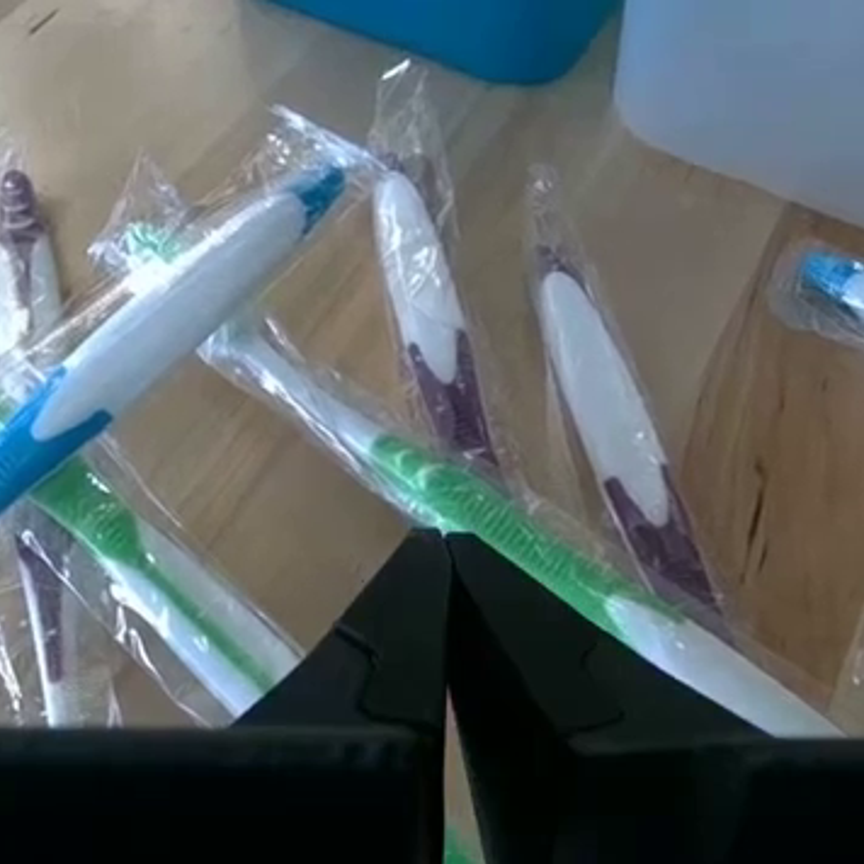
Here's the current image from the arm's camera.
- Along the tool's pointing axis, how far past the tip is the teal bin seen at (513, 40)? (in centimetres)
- Roughly 13cm.
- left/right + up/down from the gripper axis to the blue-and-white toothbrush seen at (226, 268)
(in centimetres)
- Left: 4cm, then up: 4cm.
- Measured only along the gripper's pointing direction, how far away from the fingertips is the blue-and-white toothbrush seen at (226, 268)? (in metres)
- Roughly 0.05m.
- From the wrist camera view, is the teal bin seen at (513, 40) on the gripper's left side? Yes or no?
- No.
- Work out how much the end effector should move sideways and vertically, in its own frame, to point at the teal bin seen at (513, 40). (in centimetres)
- Right: 3cm, then up: 9cm.
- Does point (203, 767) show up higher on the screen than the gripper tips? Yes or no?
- No.
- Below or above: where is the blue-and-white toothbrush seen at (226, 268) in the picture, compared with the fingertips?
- Above.
